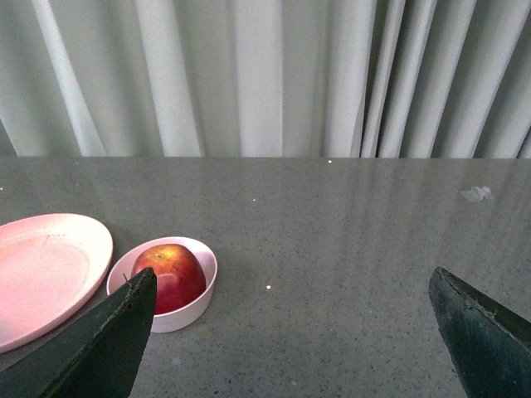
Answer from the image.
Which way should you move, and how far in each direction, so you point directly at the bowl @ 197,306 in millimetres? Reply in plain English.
Move 80 mm left and 196 mm down to align with the bowl @ 197,306.
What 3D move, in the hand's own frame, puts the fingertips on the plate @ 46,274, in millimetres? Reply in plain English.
In gripper coordinates, the offset from the fingertips to the plate @ 46,274 is 294 mm left, 223 mm down and 243 mm forward.
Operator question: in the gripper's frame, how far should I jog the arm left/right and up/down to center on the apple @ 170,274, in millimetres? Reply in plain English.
The alignment correction needed for the apple @ 170,274 in the gripper's own frame is 106 mm left and 164 mm down.
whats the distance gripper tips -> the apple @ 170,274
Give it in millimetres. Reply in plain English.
roughly 266 mm
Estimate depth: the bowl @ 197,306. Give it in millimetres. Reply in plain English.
344 mm from the camera.
